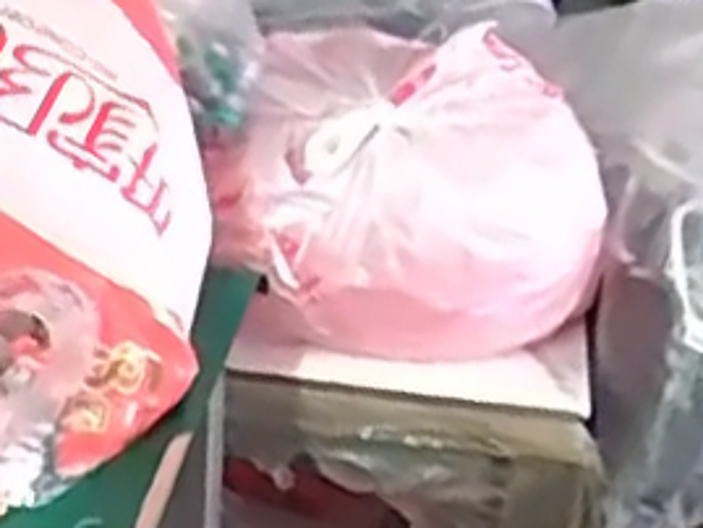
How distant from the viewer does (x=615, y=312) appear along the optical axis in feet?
2.749

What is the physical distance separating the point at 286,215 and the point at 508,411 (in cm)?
15.5

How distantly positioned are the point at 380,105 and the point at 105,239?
254 mm

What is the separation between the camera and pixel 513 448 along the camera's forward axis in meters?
0.826

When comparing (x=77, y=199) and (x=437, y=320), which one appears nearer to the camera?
(x=77, y=199)

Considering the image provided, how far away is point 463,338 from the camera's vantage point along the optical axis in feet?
2.664

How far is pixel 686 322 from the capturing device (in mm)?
826

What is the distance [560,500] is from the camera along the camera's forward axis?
83.4cm

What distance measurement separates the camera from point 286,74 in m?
0.890

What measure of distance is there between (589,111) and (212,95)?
0.741ft

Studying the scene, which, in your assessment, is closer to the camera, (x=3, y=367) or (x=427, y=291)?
(x=3, y=367)

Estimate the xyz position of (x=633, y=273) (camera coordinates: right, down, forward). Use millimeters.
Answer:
(150, 4, 842)

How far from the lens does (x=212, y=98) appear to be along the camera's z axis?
0.864m

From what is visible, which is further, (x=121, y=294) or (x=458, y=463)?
(x=458, y=463)

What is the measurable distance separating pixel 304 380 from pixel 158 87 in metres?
0.212

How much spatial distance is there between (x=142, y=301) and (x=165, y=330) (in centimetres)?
1.6

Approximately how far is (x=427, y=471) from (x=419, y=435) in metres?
0.022

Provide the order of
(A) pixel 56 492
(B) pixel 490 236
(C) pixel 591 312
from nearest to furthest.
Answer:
(A) pixel 56 492
(B) pixel 490 236
(C) pixel 591 312

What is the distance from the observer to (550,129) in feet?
2.782

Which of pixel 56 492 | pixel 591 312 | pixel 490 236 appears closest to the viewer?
pixel 56 492

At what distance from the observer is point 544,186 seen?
822mm

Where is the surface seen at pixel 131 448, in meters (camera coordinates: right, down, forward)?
(-0.089, 0.075, 0.620)

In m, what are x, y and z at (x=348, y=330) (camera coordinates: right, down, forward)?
(-0.002, 0.035, 0.814)
